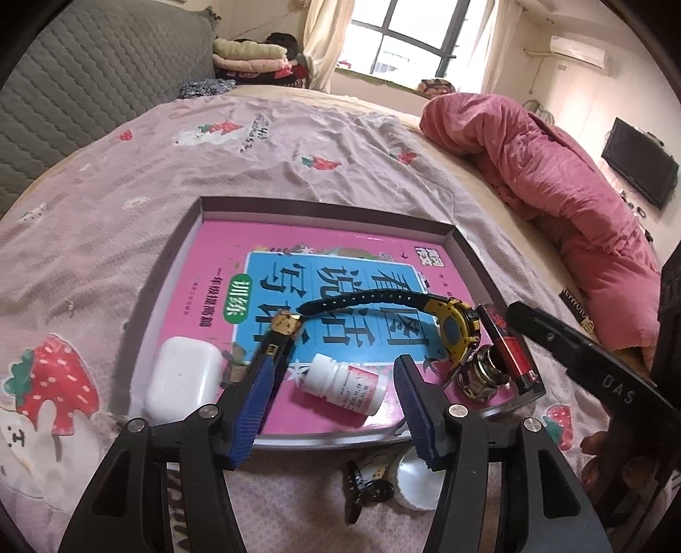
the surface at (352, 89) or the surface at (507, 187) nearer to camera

surface at (507, 187)

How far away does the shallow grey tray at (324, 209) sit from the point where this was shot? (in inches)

10.6

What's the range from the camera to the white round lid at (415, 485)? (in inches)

5.1

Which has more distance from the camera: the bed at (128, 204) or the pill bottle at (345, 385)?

bed

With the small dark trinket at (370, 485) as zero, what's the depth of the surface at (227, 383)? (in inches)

1.1

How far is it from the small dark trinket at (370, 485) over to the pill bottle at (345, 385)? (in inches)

2.6

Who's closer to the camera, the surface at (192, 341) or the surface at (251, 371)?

surface at (251, 371)

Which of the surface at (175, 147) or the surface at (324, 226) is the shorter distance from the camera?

surface at (324, 226)

